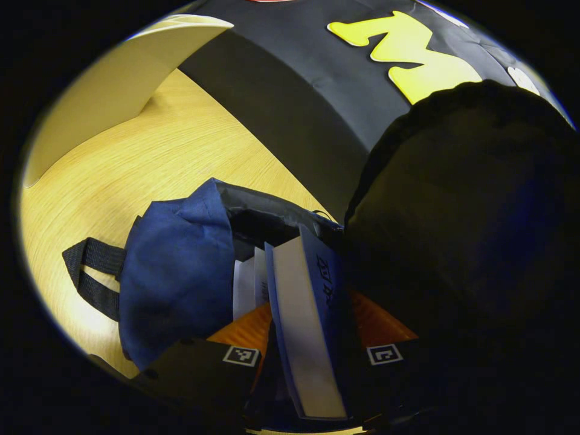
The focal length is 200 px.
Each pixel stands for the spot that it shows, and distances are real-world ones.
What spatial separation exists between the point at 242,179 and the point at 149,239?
20.8 cm

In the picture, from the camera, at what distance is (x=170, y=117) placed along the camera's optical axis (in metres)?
0.222

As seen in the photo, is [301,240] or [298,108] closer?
[301,240]

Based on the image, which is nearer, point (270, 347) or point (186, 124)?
point (270, 347)

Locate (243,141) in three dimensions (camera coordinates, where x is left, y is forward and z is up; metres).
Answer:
(0.100, 0.361, 0.177)

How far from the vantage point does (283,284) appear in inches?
4.67

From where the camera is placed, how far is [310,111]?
1.091 ft

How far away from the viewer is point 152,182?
168mm

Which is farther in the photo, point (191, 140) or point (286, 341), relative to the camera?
point (191, 140)

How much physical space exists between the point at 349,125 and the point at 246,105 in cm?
23.1

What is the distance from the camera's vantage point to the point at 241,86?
0.319 metres

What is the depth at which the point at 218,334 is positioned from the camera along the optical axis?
8.3cm

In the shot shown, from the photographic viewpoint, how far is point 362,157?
366mm

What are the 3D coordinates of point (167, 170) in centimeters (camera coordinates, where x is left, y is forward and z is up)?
(15.0, 19.2, 6.5)

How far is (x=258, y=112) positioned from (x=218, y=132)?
11.1 centimetres

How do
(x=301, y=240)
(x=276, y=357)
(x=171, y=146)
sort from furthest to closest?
(x=171, y=146) > (x=301, y=240) > (x=276, y=357)

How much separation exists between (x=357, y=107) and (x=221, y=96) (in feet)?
1.005

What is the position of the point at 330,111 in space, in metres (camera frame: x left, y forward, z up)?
(-0.075, 0.322, 0.241)

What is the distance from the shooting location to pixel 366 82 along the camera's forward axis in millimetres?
272

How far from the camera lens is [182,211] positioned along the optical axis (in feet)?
0.475

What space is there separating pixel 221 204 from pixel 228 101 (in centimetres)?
35.4

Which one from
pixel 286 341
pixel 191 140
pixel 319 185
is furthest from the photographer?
pixel 319 185

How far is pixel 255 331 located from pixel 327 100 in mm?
415
